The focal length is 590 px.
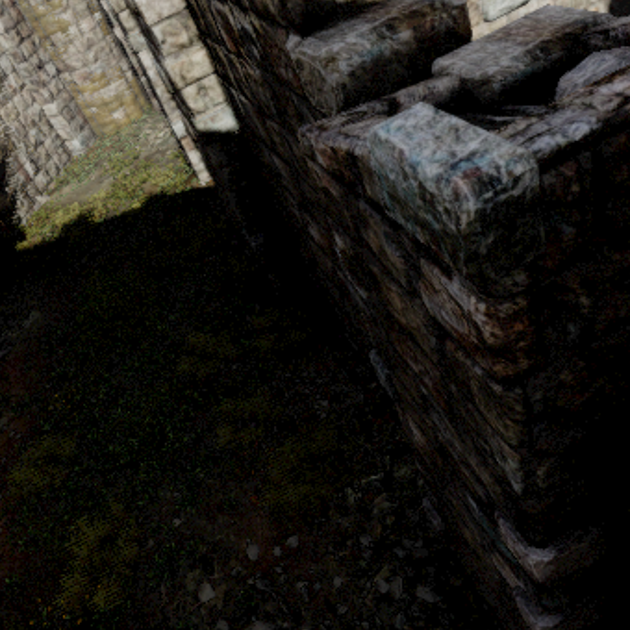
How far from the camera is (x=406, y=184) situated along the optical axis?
1.55 metres

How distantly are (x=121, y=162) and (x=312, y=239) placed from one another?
8.80m

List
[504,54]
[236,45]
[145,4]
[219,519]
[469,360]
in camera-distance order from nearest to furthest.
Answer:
1. [469,360]
2. [504,54]
3. [236,45]
4. [145,4]
5. [219,519]

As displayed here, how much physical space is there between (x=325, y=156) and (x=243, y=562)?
184 inches

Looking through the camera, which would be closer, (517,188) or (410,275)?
(517,188)

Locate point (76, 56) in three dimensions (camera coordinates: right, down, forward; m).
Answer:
(-5.85, -6.37, 13.41)

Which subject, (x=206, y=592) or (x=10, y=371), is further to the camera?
(x=10, y=371)

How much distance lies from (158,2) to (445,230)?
4.92 m

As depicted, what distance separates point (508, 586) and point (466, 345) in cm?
205

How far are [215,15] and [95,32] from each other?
429 inches

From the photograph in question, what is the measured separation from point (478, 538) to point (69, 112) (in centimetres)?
1427

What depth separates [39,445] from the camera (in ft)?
24.9

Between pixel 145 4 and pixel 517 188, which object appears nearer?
pixel 517 188

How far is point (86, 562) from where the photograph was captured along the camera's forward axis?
20.6 ft

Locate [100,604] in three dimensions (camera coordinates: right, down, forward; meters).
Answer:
(-2.09, 2.75, 5.85)

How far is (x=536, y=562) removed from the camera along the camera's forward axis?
8.26 ft

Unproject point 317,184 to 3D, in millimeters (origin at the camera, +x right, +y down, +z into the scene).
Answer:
(3, -594, 2605)

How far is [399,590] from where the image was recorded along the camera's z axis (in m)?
5.21

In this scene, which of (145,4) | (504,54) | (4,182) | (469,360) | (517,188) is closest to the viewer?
(517,188)

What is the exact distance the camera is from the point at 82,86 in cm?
1383

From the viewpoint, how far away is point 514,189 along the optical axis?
4.45 ft

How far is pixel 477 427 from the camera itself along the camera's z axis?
2.32 m

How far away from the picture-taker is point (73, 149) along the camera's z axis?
1445 cm
